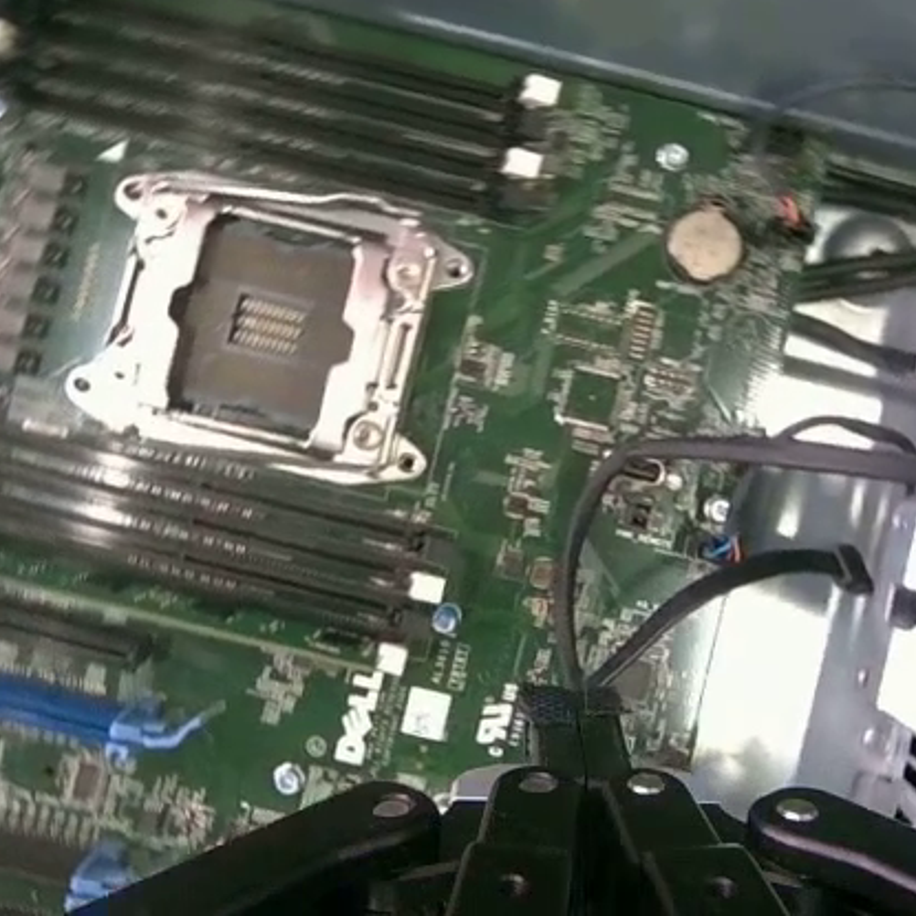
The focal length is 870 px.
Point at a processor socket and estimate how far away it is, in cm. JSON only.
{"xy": [270, 310], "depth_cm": 24.3}
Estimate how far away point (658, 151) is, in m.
0.250
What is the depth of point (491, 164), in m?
0.242
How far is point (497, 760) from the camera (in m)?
0.242
